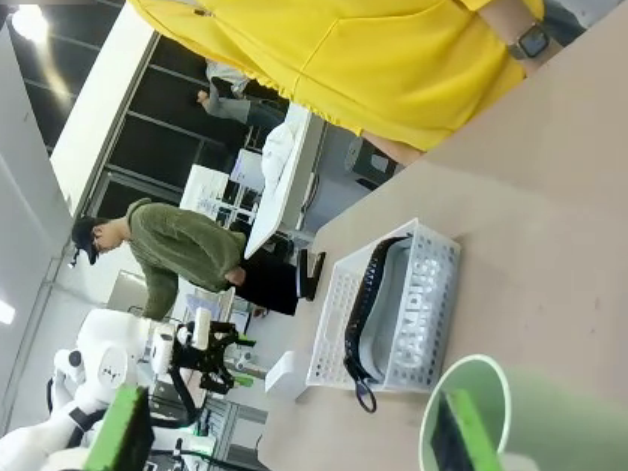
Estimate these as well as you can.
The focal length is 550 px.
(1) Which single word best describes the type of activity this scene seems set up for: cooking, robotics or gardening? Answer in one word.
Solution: Robotics
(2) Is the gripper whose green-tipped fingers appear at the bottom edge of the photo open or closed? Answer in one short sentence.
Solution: The gripper is open.
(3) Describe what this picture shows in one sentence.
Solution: A tilted view of an indoor workspace shows a table with a white basket holding a dark pouch and a light green cup, with a person in yellow beside it and a person in a green jacket and dark cap near a white robot arm in the background.
(4) From where this photo was taken, how far away is the cup at <537, 437>? Measure in centimetres. Reply in plain English.
Solution: The depth is 25.9 cm.
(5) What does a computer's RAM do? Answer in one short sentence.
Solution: It temporarily stores the data and programs the computer is currently using.
